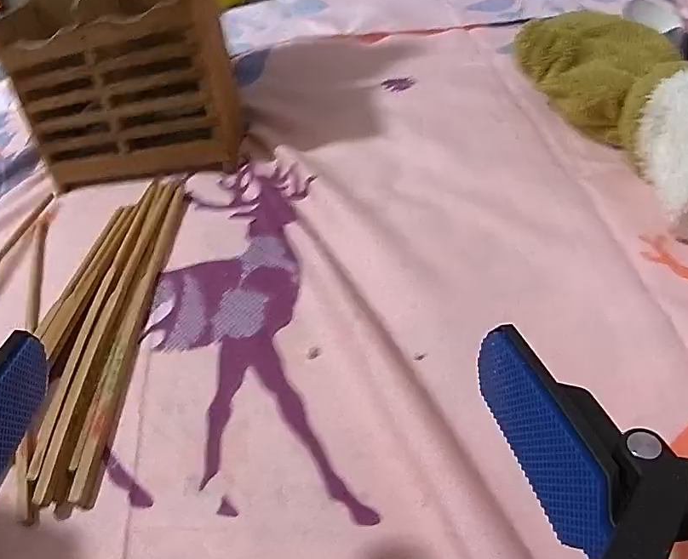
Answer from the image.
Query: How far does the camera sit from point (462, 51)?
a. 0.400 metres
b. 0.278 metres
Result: a.
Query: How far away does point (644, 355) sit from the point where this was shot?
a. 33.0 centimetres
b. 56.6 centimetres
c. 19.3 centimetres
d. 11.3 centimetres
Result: c.
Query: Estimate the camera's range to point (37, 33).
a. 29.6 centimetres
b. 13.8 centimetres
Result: a.
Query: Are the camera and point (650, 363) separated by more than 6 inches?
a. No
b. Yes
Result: b.
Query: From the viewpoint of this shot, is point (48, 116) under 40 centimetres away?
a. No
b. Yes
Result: b.
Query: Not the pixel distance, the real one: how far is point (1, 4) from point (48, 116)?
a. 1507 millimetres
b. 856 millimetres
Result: b.
